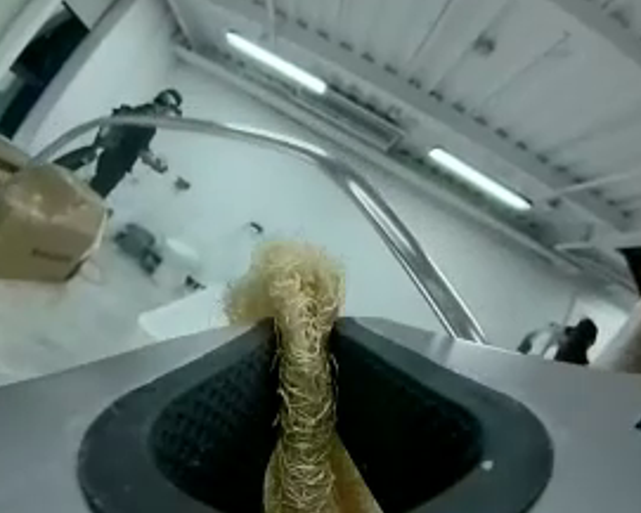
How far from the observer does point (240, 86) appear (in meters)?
4.178

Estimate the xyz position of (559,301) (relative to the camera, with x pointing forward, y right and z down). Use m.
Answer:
(4.865, 3.401, 0.811)

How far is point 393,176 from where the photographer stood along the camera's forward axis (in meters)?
4.582

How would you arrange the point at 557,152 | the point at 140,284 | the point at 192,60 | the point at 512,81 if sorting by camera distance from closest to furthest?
the point at 512,81, the point at 557,152, the point at 140,284, the point at 192,60

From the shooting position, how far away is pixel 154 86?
4138 mm

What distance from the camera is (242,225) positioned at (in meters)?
4.453

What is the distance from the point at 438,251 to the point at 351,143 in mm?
1817

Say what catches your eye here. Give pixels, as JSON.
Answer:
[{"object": "scrubber", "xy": [299, 417]}]

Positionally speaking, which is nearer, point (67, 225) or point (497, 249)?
point (67, 225)

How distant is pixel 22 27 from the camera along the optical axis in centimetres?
194.8

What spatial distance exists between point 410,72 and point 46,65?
3584 mm

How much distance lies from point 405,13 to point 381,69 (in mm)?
838

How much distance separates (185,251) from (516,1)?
3799 millimetres

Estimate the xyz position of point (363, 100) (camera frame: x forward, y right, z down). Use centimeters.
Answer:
(380.4, 50.9, -175.3)

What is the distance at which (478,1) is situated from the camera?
5.793 ft

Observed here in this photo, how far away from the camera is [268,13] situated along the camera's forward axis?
261.1 centimetres

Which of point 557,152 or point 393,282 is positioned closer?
point 557,152

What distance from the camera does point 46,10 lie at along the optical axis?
6.581ft
